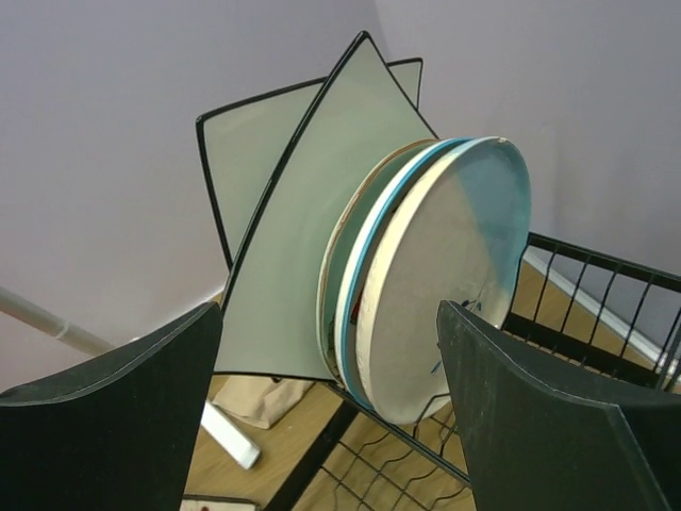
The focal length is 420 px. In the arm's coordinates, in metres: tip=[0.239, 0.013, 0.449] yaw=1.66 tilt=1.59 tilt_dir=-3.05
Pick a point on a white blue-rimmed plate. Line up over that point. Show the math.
White blue-rimmed plate: at (452, 242)
Spot straight below the gripper: (437, 456)
Gap right in the image ≈ 0.045 m
Gap up in the image ≈ 0.109 m
Image right, in the arm's axes = (cos(yaw), sin(yaw)) = (cos(1.66), sin(1.66)) = (-0.089, 0.996)
Image up, in the arm's axes = (-sin(yaw), cos(yaw)) = (-0.996, -0.089)
Move = gap right · image right + gap up · image up = 0.045 · (-0.089, 0.996) + 0.109 · (-0.996, -0.089) = (-0.113, 0.035) m
Goal = tip + move = (0.239, 0.013) + (-0.113, 0.035) = (0.126, 0.048) m
Length of the move = √((-0.113)² + 0.035²) = 0.118 m
Lined up before moving (within 0.02 m)? 0.118 ≥ 0.02, so no
